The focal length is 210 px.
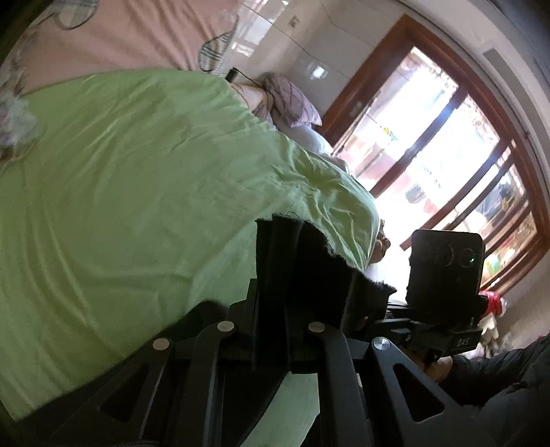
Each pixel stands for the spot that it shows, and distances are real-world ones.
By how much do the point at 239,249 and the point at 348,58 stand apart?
1.92 m

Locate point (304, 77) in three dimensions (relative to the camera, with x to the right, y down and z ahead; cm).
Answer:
(28.4, -129.5, 145.9)

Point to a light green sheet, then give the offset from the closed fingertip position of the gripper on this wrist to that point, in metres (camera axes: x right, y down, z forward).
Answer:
(138, 206), offset (-0.161, -0.062, 0.090)

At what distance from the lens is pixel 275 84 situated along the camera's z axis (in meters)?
1.27

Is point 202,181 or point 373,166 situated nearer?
point 202,181

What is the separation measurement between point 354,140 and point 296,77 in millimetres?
880

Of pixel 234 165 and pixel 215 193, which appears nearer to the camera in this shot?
pixel 215 193

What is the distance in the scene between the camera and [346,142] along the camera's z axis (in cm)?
197.9

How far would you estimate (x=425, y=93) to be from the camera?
1252 millimetres

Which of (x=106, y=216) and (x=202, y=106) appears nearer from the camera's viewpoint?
(x=106, y=216)

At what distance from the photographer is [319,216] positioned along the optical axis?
1.272 ft

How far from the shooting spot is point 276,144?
0.52 m

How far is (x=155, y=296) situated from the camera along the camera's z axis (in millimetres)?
175

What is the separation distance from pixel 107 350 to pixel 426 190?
95.41 inches

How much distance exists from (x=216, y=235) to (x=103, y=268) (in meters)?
0.14

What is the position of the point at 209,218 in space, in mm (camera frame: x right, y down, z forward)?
(-80, -15, 270)

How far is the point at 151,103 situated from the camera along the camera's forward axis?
34.2 centimetres

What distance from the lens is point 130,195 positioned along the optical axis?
22.3 cm

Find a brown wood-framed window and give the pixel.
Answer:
[430,144]
